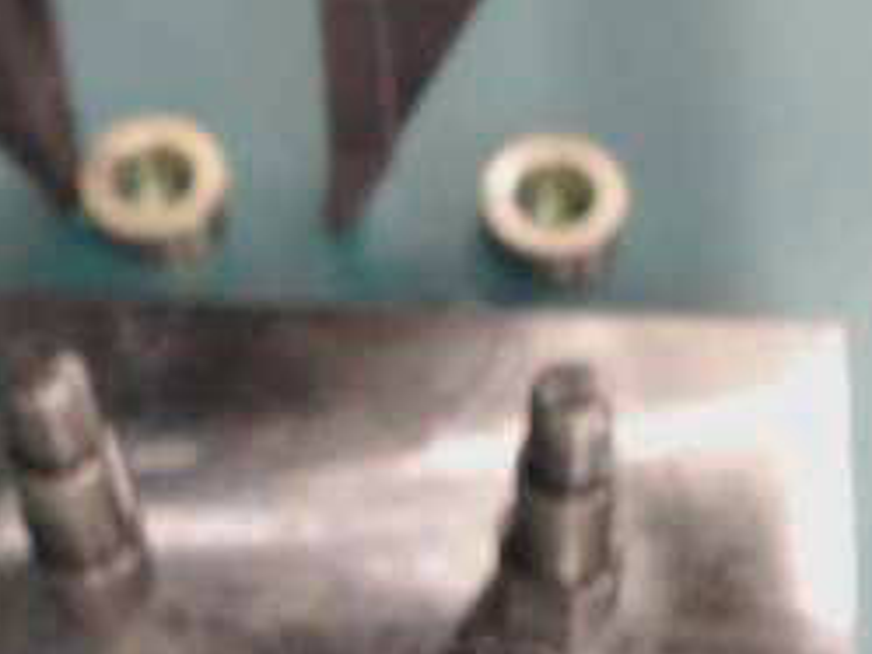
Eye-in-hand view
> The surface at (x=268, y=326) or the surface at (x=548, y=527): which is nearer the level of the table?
the surface at (x=268, y=326)
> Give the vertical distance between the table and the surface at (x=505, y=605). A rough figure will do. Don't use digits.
three centimetres
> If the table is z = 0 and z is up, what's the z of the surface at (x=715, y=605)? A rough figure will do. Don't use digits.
two centimetres
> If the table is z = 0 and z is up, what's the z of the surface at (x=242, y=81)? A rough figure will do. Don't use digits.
zero centimetres
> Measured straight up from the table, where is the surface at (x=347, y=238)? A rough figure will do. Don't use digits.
zero centimetres
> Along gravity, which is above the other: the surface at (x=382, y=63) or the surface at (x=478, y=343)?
the surface at (x=382, y=63)
